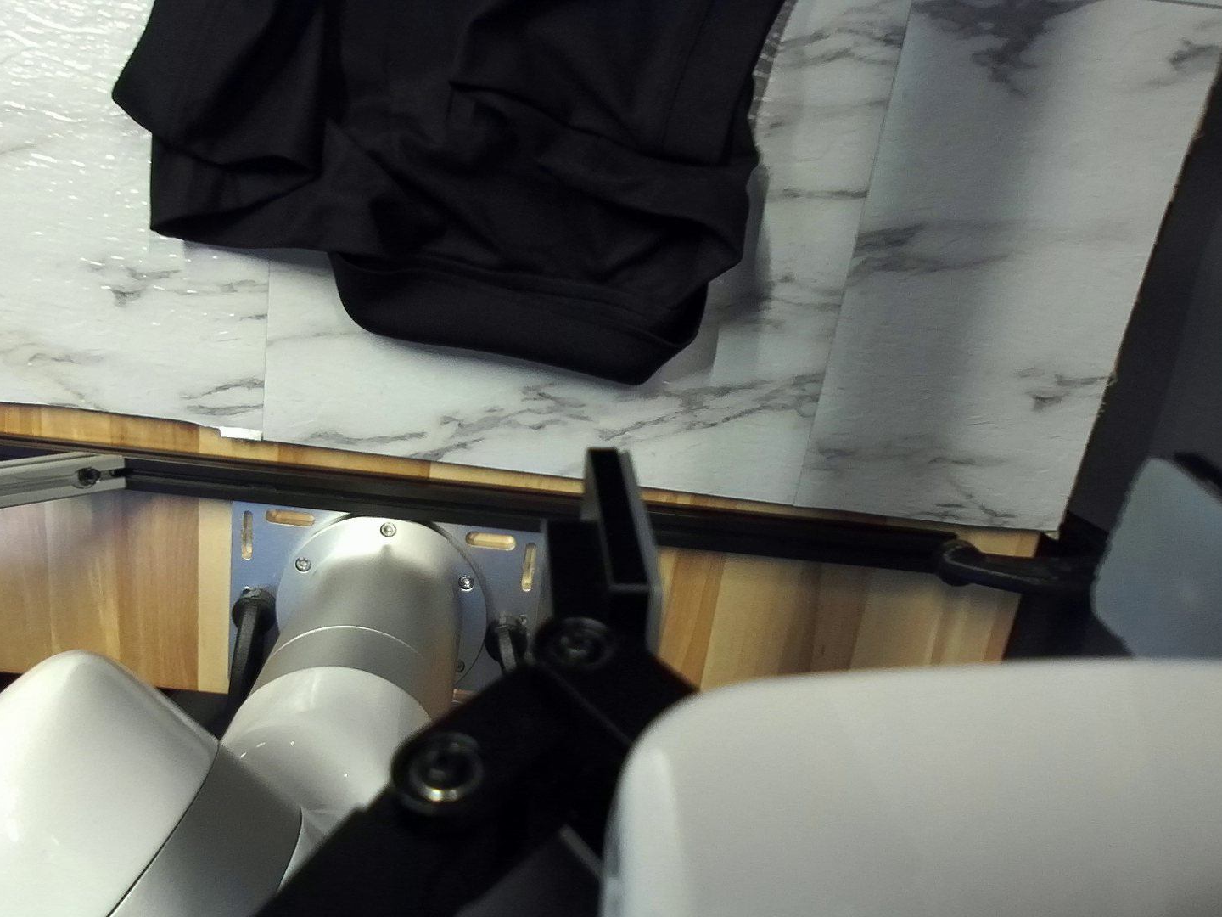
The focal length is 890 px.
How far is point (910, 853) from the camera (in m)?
0.064
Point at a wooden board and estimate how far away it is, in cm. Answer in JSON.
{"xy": [64, 574], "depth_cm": 54.5}
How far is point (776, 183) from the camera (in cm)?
46.3
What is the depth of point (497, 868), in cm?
10.0
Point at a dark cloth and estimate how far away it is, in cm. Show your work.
Position in the image: (484, 144)
Opposite edges: (152, 191), (745, 191)
Size in pixels = 745 - 152 = 593 px
True size ≈ 29.3 cm
Distance from the camera = focal length × true size / size in pixels = 890 × 29.3 / 593 = 44.0 cm
